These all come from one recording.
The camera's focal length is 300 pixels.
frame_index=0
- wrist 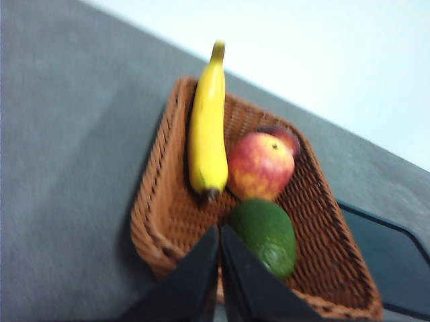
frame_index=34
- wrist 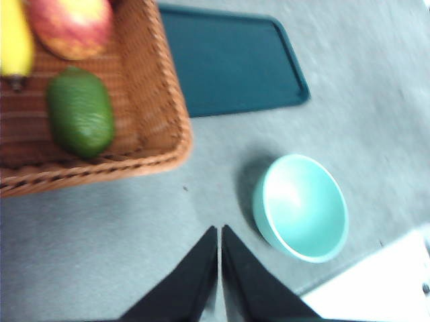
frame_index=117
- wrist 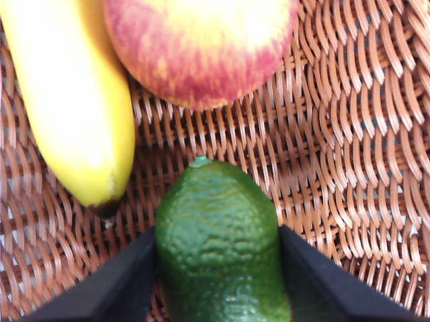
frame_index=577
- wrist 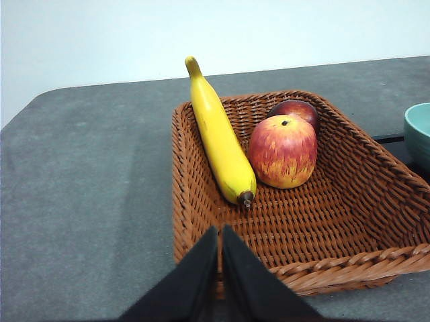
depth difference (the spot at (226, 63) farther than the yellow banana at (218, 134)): 35.8 centimetres
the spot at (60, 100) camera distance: 61.6 centimetres
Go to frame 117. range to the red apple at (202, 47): 9.6 centimetres
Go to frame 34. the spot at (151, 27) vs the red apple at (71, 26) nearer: the red apple at (71, 26)
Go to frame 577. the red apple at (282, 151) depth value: 29.1 centimetres
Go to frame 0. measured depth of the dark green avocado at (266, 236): 22.9 centimetres
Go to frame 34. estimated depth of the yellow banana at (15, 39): 25.8 centimetres
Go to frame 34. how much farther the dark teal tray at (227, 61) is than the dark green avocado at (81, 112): 18.9 centimetres
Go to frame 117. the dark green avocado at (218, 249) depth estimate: 9.3 centimetres
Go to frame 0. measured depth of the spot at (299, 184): 36.4 centimetres
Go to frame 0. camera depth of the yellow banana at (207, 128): 32.1 centimetres
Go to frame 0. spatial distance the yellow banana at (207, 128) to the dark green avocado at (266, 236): 13.9 centimetres
